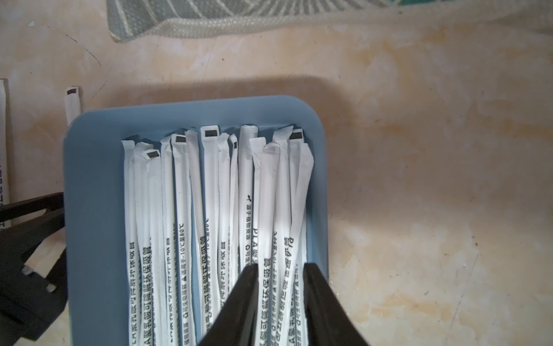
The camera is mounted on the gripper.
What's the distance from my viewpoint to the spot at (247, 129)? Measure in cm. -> 16.5
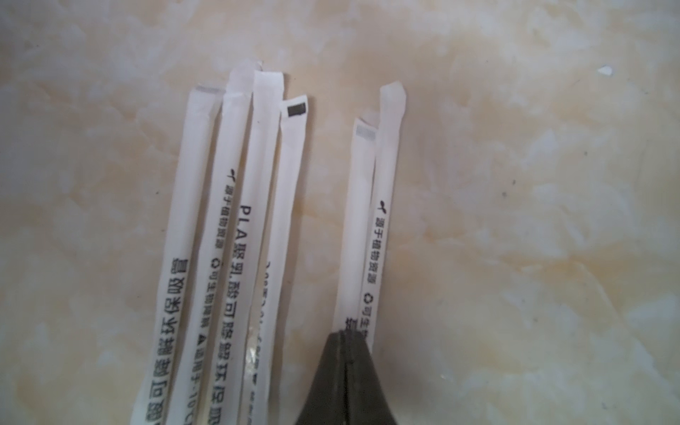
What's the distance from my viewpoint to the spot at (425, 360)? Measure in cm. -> 10.2
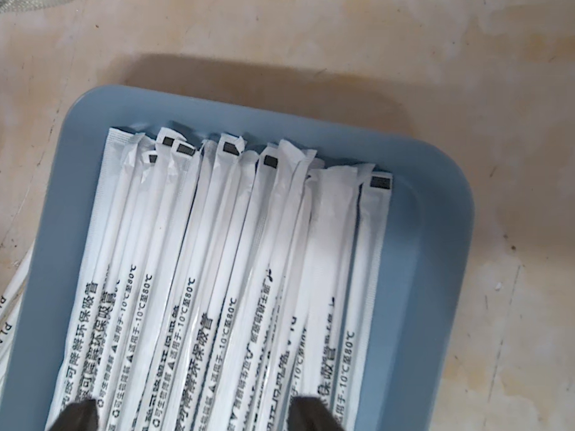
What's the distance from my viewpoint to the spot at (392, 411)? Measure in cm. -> 21.2
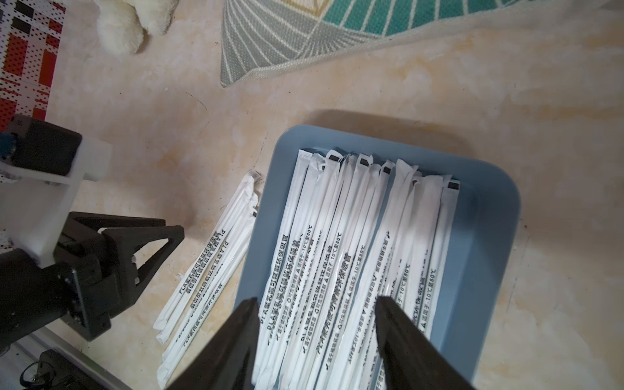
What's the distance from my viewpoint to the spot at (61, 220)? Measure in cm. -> 15.5
